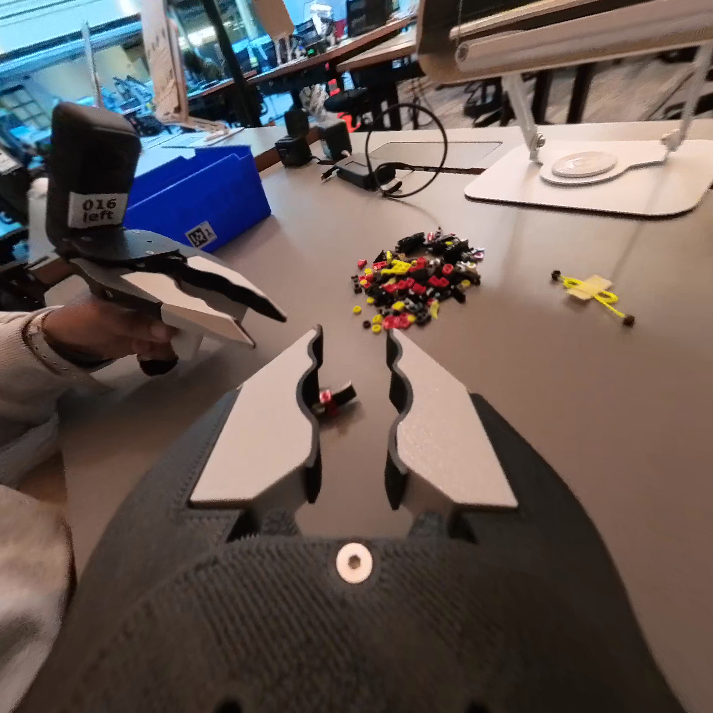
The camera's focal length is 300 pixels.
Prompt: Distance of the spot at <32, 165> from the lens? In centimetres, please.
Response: around 236.5 centimetres

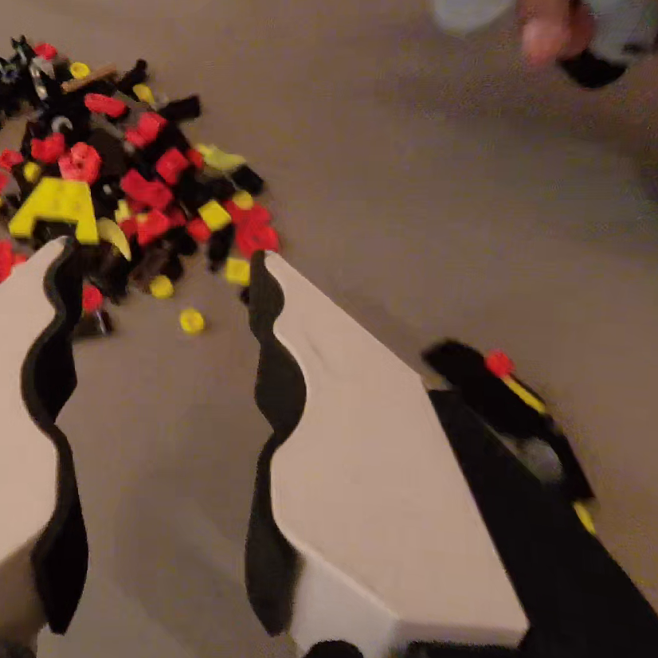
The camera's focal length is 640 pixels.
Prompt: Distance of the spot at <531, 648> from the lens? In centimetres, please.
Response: around 6.9 centimetres

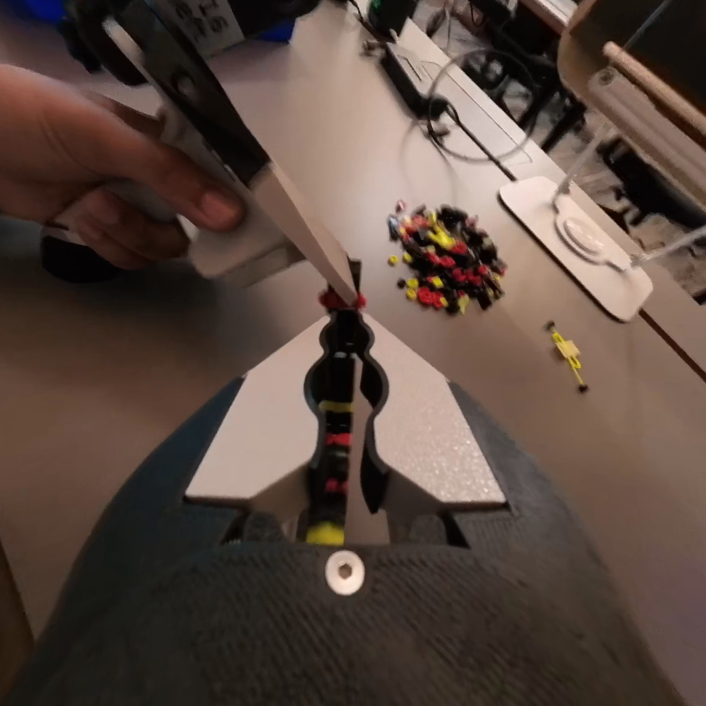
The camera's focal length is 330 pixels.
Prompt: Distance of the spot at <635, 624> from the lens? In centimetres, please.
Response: around 19.7 centimetres

